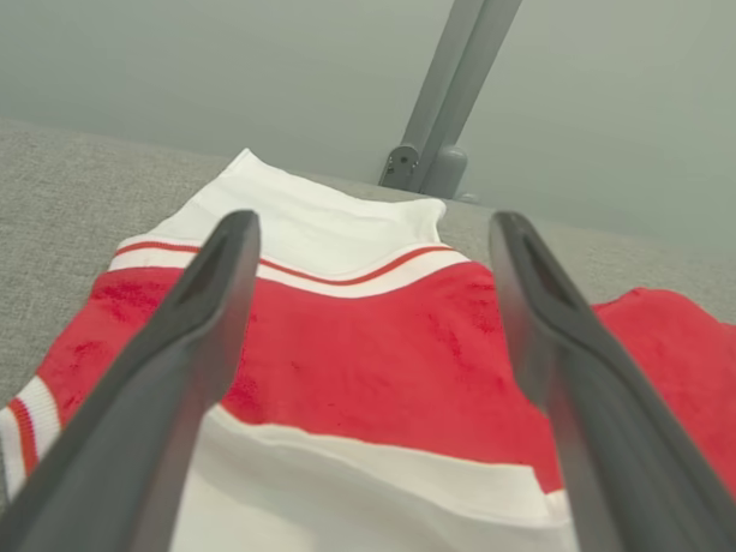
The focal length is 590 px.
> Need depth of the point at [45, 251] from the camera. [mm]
216
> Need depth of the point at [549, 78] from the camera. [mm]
548
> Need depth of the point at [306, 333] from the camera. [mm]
215
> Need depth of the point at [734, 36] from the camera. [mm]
543
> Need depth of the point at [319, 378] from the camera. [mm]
202
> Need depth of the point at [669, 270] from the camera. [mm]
355
